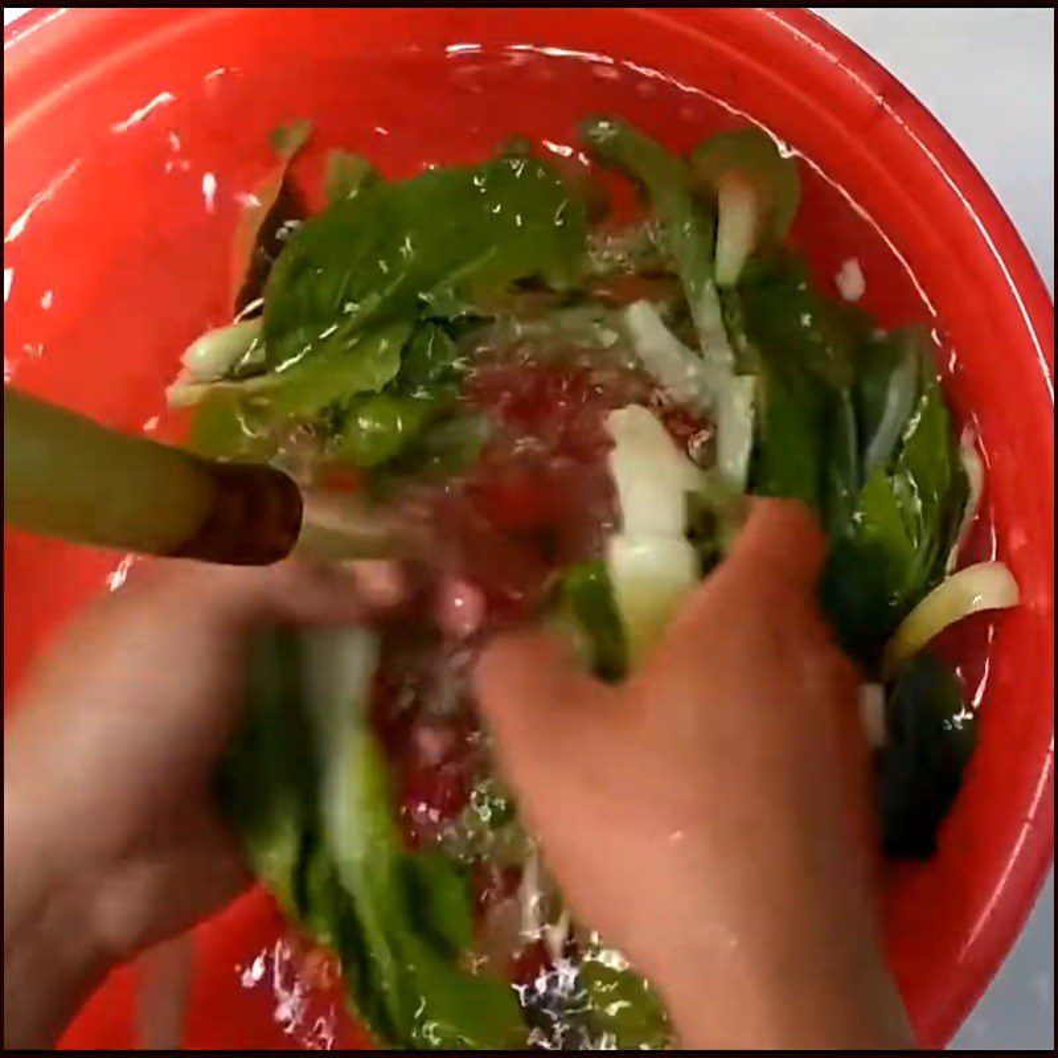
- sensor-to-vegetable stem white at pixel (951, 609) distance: 57.3 centimeters
